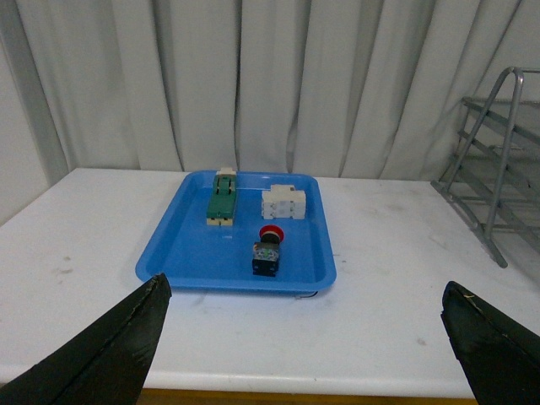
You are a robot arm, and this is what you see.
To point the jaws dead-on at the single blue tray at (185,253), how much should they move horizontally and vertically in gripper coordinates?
It's 0.136 metres to the left and 0.245 metres down.
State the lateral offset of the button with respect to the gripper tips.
Roughly 0.011 metres to the left.
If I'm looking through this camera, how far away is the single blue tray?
0.508 metres, roughly.
